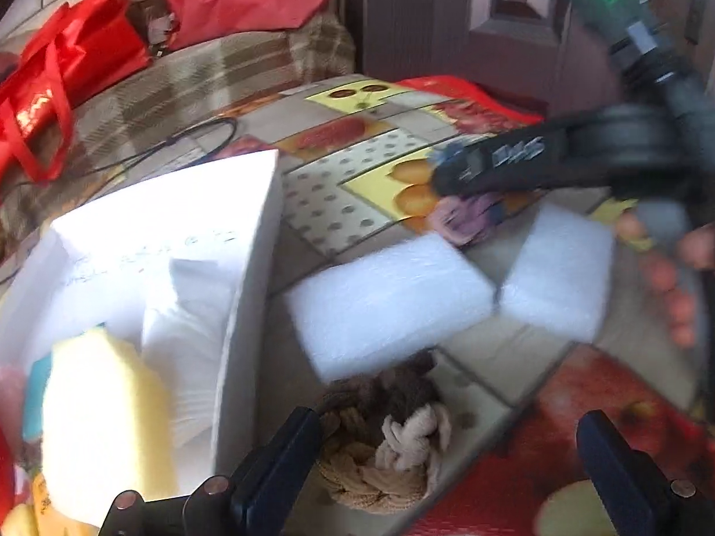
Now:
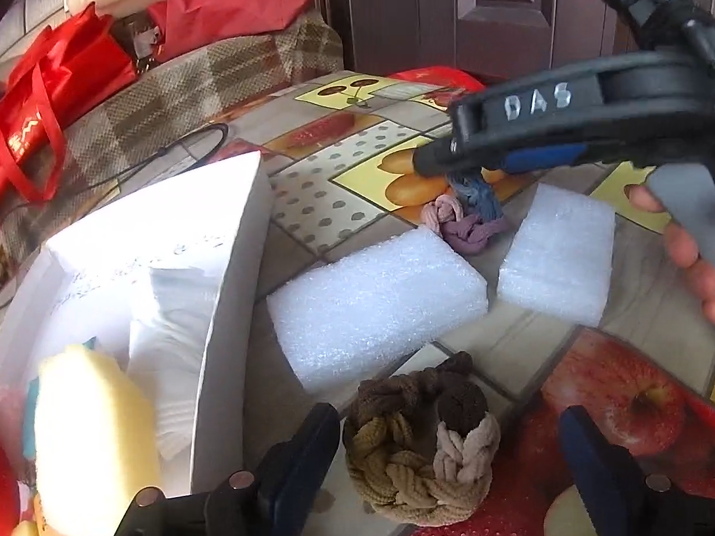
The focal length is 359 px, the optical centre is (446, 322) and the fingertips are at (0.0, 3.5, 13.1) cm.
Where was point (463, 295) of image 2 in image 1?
[473, 300]
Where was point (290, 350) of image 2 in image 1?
[309, 345]
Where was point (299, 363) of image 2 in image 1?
[319, 358]
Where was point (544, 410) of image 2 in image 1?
[539, 417]
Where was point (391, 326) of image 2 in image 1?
[406, 327]
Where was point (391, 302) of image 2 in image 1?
[407, 304]
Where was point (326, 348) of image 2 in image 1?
[345, 345]
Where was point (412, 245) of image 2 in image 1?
[425, 251]
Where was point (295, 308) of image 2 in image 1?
[314, 305]
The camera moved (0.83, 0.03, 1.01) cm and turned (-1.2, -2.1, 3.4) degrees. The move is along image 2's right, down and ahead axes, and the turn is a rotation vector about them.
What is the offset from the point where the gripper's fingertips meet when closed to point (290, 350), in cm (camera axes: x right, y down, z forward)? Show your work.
Match in image 1: (309, 345)
Lens distortion: too large to triangulate
Estimated depth ≈ 13.1 cm
Right of the camera ≈ -6.1 cm
Down from the camera ≈ 1.1 cm
Offset = (right, down, depth) − fingertips = (-6.1, 1.1, 13.1) − (0.0, 3.5, 13.1) = (-6.1, -2.4, 0.0) cm
Is that point where the fingertips would close? no
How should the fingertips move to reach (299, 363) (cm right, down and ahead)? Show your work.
Match in image 1: (319, 358)
Lens distortion: too large to triangulate
Estimated depth ≈ 12.9 cm
Right of the camera ≈ -5.6 cm
Down from the camera ≈ 1.6 cm
Offset = (right, down, depth) − fingertips = (-5.6, 1.6, 12.9) − (0.0, 3.5, 13.1) = (-5.6, -1.9, -0.2) cm
Is that point where the fingertips would close? no
